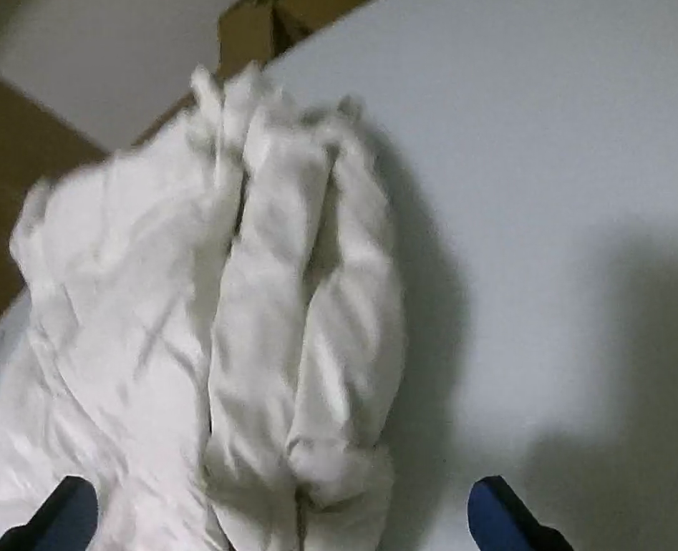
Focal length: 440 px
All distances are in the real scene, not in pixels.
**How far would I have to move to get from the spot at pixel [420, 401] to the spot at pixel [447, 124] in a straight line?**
~16.1 centimetres

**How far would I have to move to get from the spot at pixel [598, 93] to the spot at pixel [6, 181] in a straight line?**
~149.5 centimetres

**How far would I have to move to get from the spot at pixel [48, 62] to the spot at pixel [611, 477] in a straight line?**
~187.7 centimetres

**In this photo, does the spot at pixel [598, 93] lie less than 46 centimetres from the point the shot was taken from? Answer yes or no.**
Yes.

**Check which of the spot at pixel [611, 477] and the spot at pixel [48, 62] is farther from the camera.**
Looks like the spot at pixel [48, 62].

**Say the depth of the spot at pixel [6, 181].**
Estimated at 109.0 centimetres.

